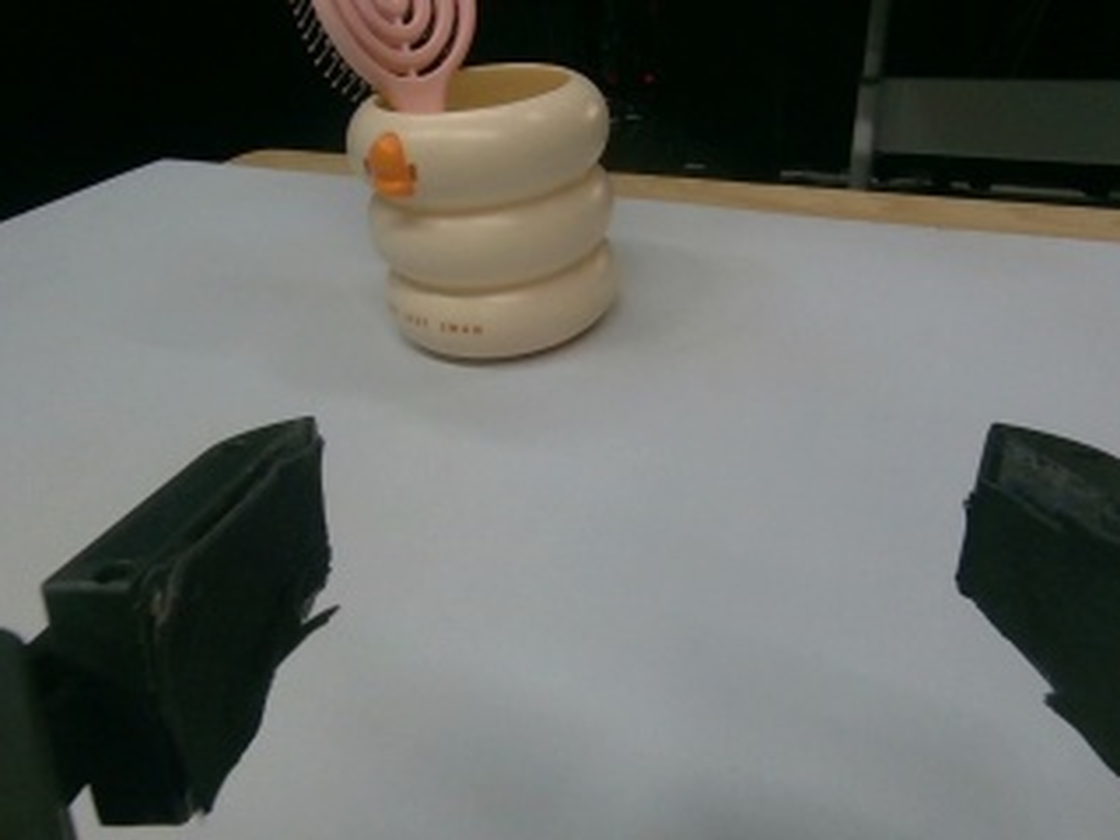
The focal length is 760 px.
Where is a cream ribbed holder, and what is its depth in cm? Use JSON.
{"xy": [491, 201], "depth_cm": 27.4}
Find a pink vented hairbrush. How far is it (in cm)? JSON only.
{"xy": [400, 40], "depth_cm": 26.5}
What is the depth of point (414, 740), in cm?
17.9
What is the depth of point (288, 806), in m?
0.169
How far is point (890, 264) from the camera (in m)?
0.353
